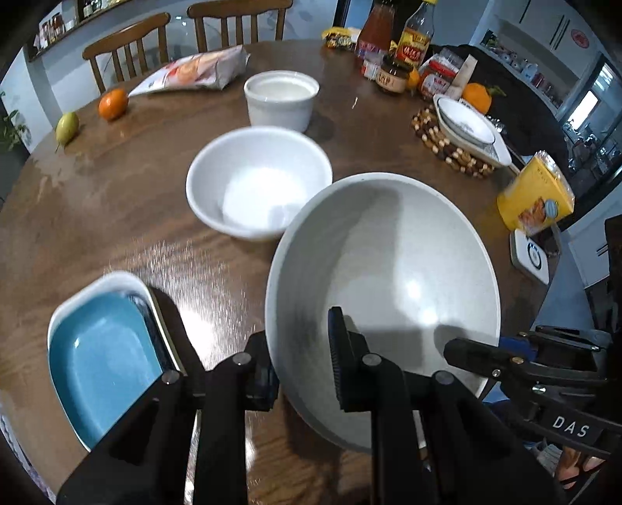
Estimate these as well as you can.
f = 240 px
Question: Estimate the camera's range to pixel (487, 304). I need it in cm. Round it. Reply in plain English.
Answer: Approximately 12 cm.

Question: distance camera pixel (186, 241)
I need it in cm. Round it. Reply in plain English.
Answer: Looks like 20 cm.

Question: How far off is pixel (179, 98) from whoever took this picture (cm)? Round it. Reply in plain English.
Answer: The camera is 30 cm from pixel (179, 98).

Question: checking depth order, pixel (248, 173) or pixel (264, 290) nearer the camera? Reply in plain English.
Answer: Pixel (264, 290) sits closer.

